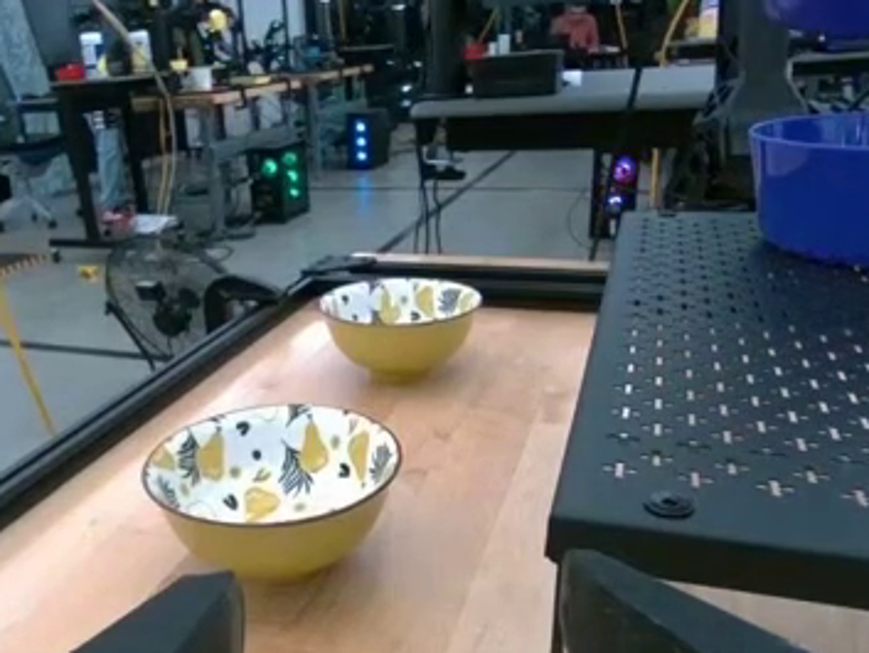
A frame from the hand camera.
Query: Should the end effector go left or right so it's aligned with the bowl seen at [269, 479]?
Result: left
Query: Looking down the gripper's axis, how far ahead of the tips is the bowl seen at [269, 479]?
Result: 30.5 cm
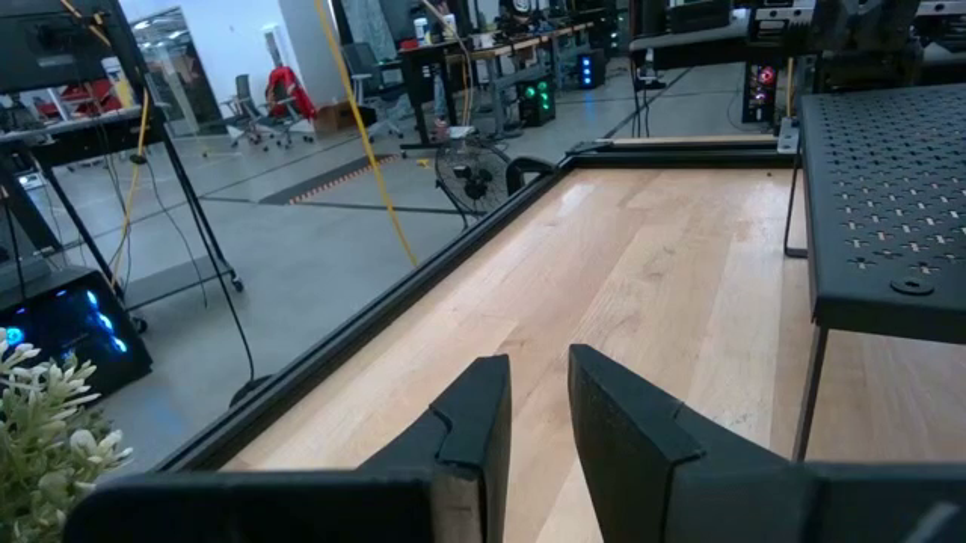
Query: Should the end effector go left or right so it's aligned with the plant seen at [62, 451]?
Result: left
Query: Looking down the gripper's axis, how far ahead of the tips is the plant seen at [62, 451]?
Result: 2.3 cm
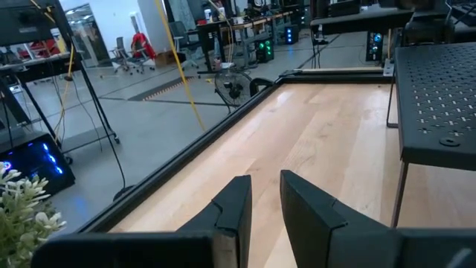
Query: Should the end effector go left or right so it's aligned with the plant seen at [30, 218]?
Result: left
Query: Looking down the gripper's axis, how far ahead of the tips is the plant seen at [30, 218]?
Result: 2.5 cm
